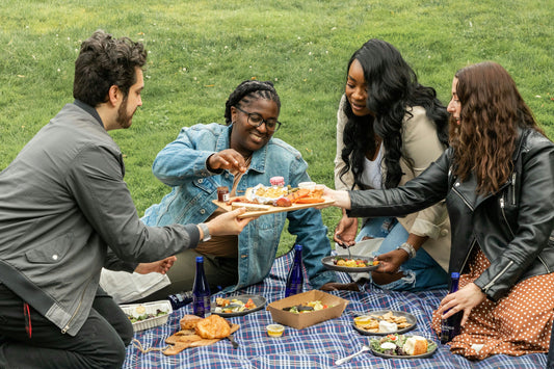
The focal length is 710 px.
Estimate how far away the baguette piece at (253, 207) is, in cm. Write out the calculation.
Edge pixels: (231, 205), (269, 208)
Real size ≈ 26.1 cm
Apparent size = sqrt((269 - 231)^2 + (208 - 205)^2) = 38 px
Distance from the camera = focal length * real size / apparent size = 710 * 26.1 / 38 = 487.7 cm
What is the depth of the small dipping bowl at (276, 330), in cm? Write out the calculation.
Edge pixels: (266, 330), (284, 330)
Real size ≈ 12.2 cm
Apparent size = 284 - 266 = 18 px
Distance from the camera = focal length * real size / apparent size = 710 * 12.2 / 18 = 481.2 cm
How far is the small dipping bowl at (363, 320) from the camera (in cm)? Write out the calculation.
Edge pixels: (353, 320), (371, 318)
Real size ≈ 12.4 cm
Apparent size = sqrt((371 - 353)^2 + (320 - 318)^2) = 18 px
Distance from the camera = focal length * real size / apparent size = 710 * 12.4 / 18 = 489.1 cm
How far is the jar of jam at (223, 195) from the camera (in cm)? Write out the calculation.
Edge pixels: (223, 186), (223, 202)
Real size ≈ 11.4 cm
Apparent size = 202 - 186 = 16 px
Distance from the camera = focal length * real size / apparent size = 710 * 11.4 / 16 = 505.9 cm
